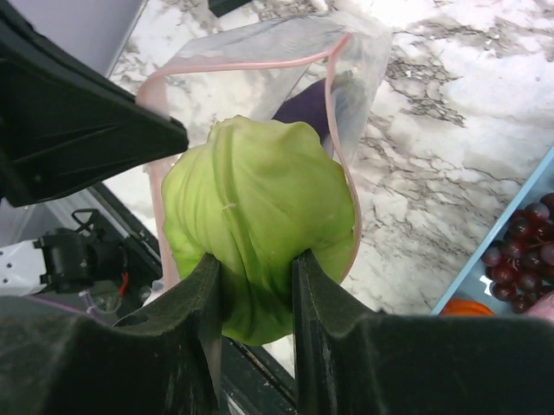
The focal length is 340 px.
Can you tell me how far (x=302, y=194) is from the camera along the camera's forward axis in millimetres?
124

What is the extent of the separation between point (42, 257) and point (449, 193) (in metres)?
0.514

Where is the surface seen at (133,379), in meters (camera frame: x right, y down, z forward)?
(-0.021, 0.025, 0.049)

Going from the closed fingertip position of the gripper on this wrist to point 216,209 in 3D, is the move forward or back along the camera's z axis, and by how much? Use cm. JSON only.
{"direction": "back", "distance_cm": 2.8}

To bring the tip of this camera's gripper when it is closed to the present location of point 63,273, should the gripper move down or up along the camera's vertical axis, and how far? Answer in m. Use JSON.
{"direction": "down", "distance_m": 0.066}

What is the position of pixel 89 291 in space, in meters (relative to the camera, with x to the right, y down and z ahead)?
(-0.344, 0.148, 0.608)

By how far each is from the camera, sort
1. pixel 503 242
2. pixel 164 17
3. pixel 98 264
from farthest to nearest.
pixel 164 17
pixel 98 264
pixel 503 242

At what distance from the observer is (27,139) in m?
0.148

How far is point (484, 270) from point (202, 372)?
370 millimetres

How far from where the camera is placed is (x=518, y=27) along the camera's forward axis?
363mm

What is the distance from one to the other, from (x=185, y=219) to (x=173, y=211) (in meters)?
0.010

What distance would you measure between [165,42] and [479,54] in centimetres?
47.0

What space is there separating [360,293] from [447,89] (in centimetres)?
26.3

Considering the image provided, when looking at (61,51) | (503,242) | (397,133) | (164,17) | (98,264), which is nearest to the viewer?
(61,51)

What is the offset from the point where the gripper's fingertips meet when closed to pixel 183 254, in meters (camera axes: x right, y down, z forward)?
(-0.034, -0.001, -0.009)

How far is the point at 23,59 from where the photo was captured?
4.95 inches

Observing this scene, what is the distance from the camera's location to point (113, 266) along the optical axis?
0.544m

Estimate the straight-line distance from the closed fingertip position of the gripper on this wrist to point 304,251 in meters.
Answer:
0.024

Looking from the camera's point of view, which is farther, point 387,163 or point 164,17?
point 164,17

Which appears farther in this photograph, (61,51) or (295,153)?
(61,51)

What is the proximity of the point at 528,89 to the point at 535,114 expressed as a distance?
0.028 m

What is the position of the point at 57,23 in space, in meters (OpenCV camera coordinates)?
(-0.368, -0.309, 0.555)

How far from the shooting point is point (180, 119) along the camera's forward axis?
54.6 cm

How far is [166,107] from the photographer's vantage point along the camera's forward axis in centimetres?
17.7

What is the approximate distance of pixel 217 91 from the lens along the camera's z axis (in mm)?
519

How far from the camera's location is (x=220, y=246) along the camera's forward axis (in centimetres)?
12.1
